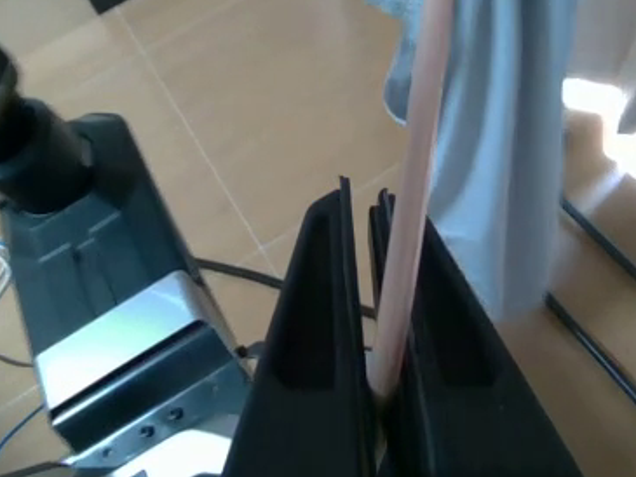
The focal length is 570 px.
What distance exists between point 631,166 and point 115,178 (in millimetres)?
1013

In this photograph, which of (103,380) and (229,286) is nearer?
(103,380)

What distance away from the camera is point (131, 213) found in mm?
495

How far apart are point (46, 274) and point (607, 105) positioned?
1.094 metres

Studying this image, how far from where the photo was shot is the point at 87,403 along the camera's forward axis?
1.402 feet

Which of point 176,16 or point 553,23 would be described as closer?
point 553,23

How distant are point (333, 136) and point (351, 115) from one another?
72 mm

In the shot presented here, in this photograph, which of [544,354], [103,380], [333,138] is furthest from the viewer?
[333,138]

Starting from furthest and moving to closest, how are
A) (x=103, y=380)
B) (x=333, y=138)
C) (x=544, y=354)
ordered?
(x=333, y=138), (x=544, y=354), (x=103, y=380)

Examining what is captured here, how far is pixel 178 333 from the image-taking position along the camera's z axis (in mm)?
430

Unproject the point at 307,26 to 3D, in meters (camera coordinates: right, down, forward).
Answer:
(-0.029, -0.584, 1.572)

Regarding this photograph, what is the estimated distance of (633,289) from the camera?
3.397 feet

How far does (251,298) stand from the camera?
1.241m

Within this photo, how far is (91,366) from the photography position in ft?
1.429

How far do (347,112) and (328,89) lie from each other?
0.311 feet

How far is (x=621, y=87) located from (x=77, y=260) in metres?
1.030

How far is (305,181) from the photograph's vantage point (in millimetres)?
1345

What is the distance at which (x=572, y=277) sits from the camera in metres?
1.074

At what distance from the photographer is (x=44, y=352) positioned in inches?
17.87

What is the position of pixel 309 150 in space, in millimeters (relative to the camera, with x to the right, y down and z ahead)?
(-21, -213, 1385)

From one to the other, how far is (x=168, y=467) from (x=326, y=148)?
3.463 feet

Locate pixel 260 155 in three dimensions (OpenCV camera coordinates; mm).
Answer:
(-142, -205, 1416)

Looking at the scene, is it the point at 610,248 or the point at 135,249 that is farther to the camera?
the point at 610,248
